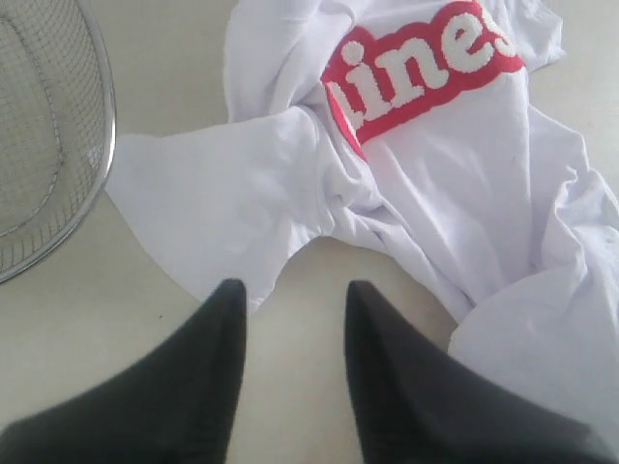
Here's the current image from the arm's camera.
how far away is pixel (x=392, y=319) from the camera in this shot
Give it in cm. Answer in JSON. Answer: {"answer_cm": 9.6}
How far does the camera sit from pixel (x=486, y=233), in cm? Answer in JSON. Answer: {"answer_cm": 38.7}
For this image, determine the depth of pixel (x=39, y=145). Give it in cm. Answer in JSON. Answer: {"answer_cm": 33.4}
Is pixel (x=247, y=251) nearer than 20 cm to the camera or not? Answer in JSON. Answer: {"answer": false}
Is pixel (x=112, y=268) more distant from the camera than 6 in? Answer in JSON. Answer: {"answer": true}
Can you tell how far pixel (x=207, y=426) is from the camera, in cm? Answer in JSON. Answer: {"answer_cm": 7.2}
